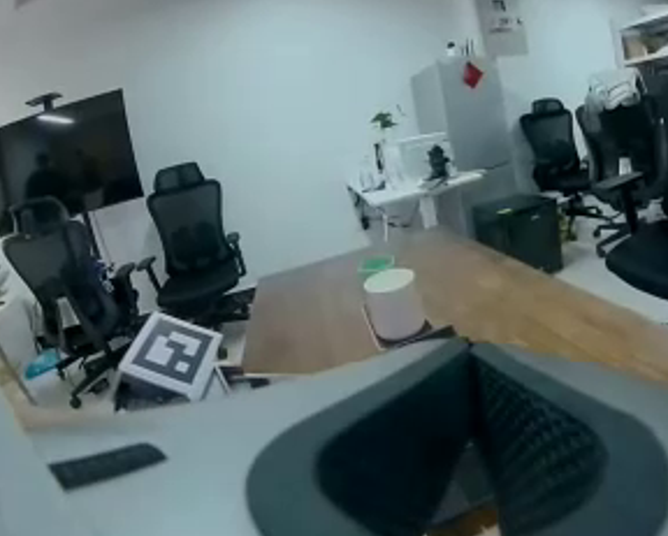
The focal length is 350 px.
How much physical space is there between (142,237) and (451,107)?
91.14 inches

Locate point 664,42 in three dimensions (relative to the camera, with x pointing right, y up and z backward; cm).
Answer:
(311.1, 209.7, -188.2)

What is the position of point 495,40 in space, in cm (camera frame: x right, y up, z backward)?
(114.7, 172.8, -209.2)

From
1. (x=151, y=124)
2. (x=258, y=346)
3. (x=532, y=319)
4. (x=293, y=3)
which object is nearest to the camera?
(x=532, y=319)

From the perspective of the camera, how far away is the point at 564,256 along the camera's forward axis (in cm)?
202.1

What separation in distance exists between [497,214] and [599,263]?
2.571ft

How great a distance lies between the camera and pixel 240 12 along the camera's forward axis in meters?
2.152

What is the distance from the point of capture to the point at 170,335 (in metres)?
0.294

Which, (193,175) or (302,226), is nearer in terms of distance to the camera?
(193,175)

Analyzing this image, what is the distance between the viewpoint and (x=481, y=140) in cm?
203.0

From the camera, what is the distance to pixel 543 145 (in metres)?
2.211

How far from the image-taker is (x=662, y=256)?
747 millimetres

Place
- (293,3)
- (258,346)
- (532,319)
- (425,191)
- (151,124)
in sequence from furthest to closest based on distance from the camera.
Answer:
(151,124), (293,3), (425,191), (258,346), (532,319)

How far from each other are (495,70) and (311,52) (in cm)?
132.2

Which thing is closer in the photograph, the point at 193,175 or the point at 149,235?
the point at 193,175

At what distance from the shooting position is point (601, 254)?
183.0cm

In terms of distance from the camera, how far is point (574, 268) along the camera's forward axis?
6.059ft

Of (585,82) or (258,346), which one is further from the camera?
(585,82)

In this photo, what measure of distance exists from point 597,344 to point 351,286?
1.746ft

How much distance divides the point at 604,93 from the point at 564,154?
3.634ft

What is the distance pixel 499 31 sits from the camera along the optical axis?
2.072m

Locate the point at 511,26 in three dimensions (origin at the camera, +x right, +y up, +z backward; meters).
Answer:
(1.298, 1.886, -2.061)

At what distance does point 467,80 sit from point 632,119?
1.076 meters
